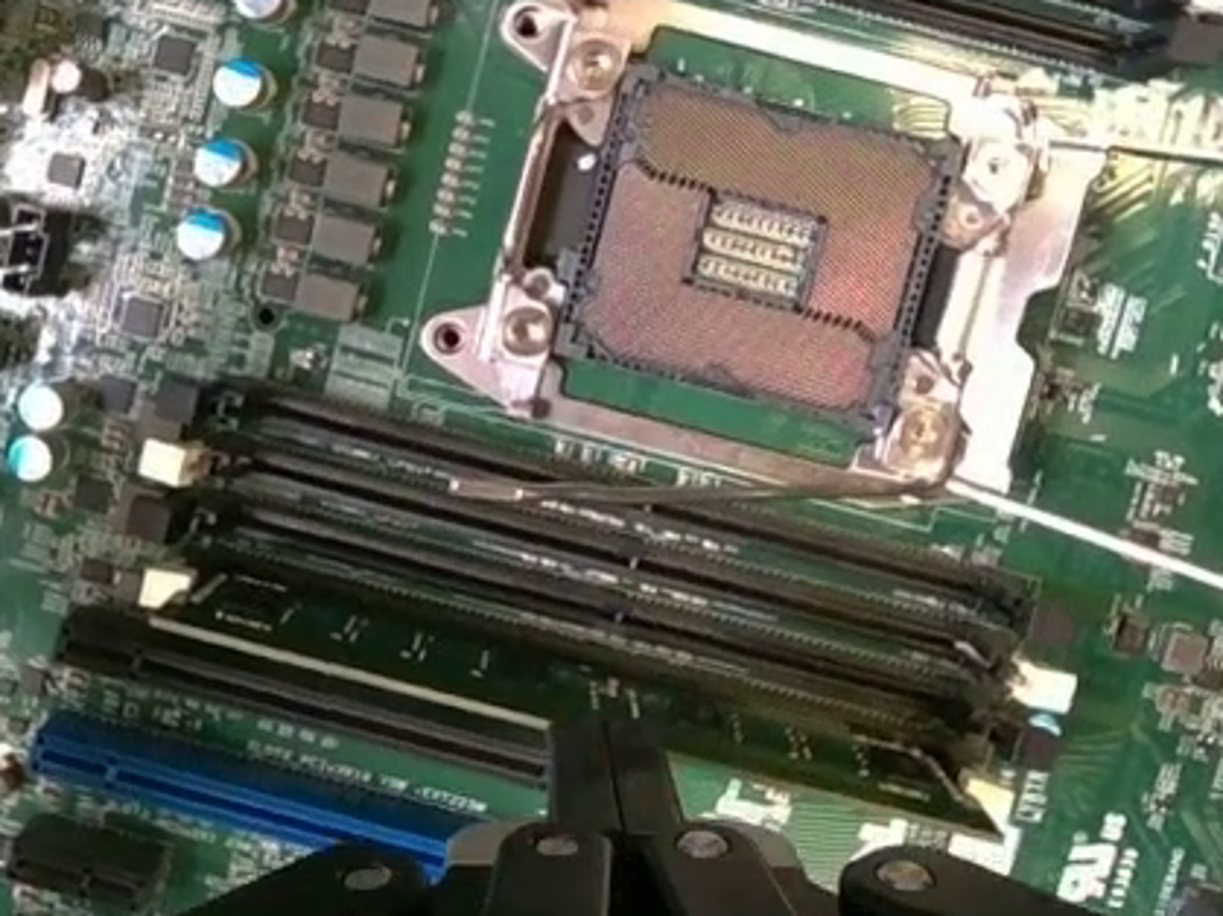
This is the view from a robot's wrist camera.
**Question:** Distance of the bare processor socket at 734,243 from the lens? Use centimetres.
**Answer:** 19.9 centimetres

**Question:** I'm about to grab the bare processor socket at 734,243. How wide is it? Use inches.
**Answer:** 2.3 inches

